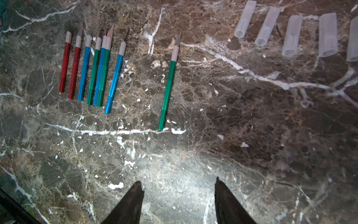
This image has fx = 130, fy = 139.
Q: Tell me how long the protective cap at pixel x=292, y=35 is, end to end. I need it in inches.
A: 1.7 inches
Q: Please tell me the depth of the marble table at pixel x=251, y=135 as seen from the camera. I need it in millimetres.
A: 151 millimetres
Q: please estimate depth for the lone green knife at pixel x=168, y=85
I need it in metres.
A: 0.183 metres
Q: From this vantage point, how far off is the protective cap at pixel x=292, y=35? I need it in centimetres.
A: 13.7 centimetres
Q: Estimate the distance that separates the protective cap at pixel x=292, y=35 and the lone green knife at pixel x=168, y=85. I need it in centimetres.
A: 15.1 centimetres
